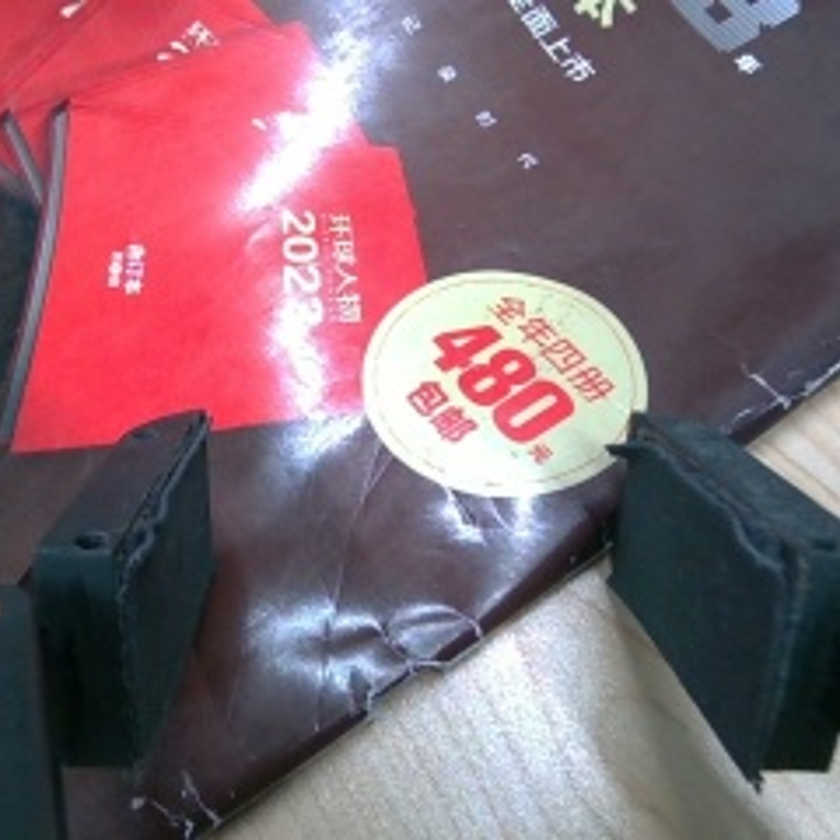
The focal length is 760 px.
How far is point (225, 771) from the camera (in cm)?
10.3
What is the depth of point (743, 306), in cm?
12.8
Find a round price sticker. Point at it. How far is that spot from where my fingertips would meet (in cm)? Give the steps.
Where the fingertips would meet: at (408, 464), depth ≈ 11.2 cm
Round price sticker: at (505, 383), depth ≈ 12.5 cm
Forward = object depth − fingertip depth = 12.5 − 11.2 = 1.3 cm
Right of the fingertips ≈ 1.7 cm
Down from the fingertips ≈ -1.2 cm
Distance = √(forward² + right² + down²) = √(1.3² + 1.7² + (-1.2)²) = 2.5 cm
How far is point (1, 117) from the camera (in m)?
0.161
